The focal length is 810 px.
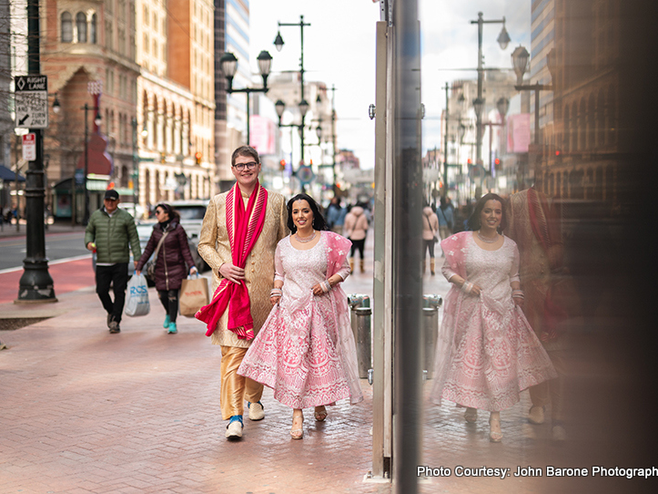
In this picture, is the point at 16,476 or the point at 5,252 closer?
the point at 16,476

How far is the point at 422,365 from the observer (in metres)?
2.59

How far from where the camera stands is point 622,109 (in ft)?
5.52

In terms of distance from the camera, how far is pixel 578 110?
5.54ft

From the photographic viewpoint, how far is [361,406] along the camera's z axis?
660 centimetres

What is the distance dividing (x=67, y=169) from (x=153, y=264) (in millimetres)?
63690

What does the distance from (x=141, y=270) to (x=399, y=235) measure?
24.9 ft

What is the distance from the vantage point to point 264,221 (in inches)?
231

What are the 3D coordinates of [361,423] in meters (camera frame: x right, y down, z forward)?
(0.24, 1.31, 6.03)

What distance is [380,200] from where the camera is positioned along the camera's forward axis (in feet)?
14.5

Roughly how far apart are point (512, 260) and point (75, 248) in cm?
3217

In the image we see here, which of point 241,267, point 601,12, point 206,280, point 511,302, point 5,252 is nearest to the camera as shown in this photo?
point 601,12

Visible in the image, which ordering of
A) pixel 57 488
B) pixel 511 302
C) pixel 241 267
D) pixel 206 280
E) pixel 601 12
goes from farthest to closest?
pixel 206 280 → pixel 241 267 → pixel 57 488 → pixel 511 302 → pixel 601 12

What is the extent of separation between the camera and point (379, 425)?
4479 millimetres

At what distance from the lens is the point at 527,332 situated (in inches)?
76.3

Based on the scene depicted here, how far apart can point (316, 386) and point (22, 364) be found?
431 cm

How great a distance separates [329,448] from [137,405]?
2010mm

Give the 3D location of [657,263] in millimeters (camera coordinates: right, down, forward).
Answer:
(677, 35, 1684)

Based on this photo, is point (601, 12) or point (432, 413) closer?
point (601, 12)

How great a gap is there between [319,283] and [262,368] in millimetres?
705

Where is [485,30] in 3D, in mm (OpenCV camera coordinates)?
(366, -505, 1901)

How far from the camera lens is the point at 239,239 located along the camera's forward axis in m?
5.75

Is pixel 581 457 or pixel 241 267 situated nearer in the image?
pixel 581 457
